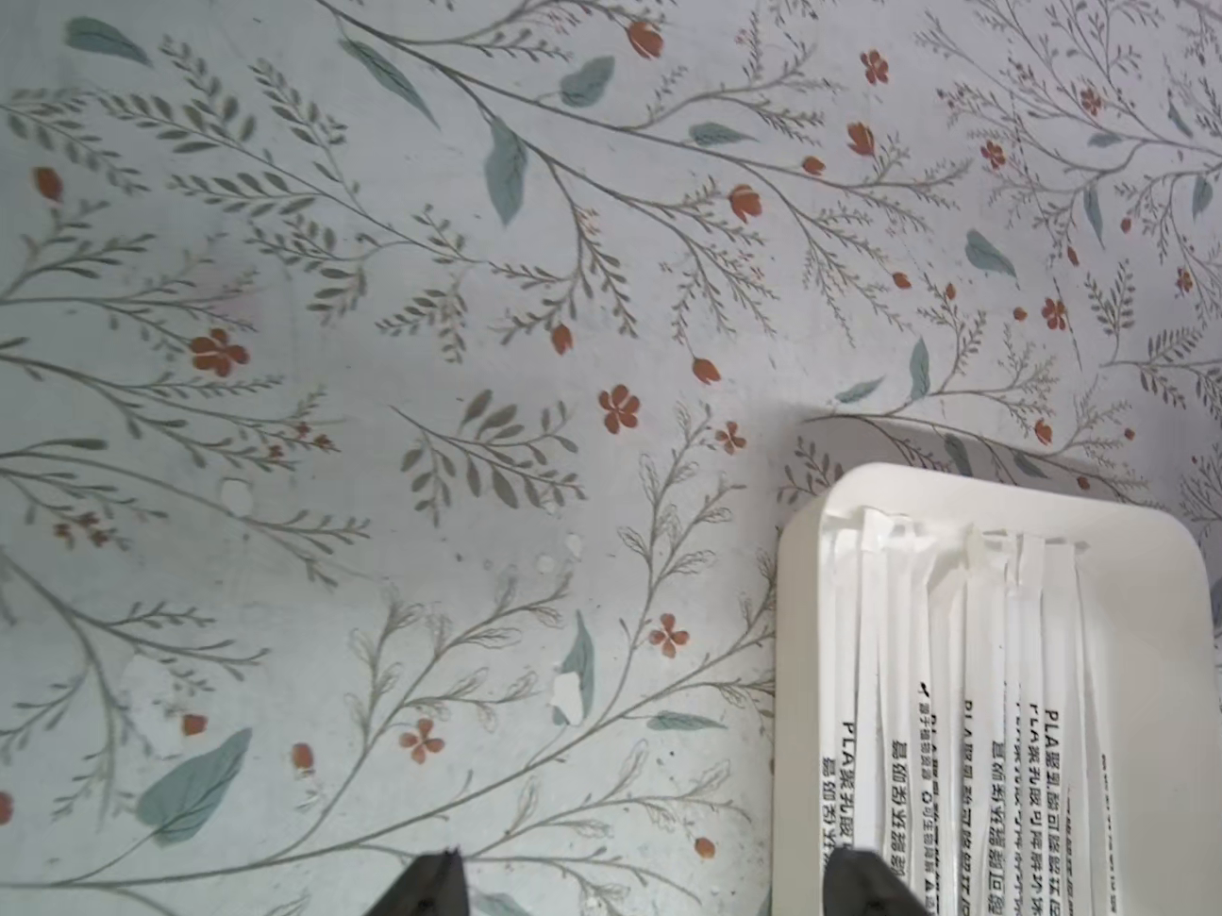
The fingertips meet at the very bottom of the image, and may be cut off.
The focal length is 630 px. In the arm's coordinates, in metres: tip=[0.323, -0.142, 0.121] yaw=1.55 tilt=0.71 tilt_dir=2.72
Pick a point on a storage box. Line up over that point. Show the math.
Storage box: pixel (1149, 644)
Where the gripper would land: (555, 758)
Offset right in the picture ≈ 0.247 m
Offset up in the picture ≈ 0.033 m
Picture right, in the arm's axes = (cos(yaw), sin(yaw)) = (cos(1.55), sin(1.55)) = (0.021, 1.000)
Picture up, in the arm's axes = (-sin(yaw), cos(yaw)) = (-1.000, 0.021)
Move = offset right * picture right + offset up * picture up = 0.247 * (0.021, 1.000) + 0.033 * (-1.000, 0.021) = (-0.028, 0.248) m
Goal = tip + move = (0.323, -0.142) + (-0.028, 0.248) = (0.295, 0.106) m
Distance to move = sqrt((-0.028)^2 + 0.248^2) = 0.250 m
Already lined up (within 0.02 m)? 0.250 >= 0.02, so no
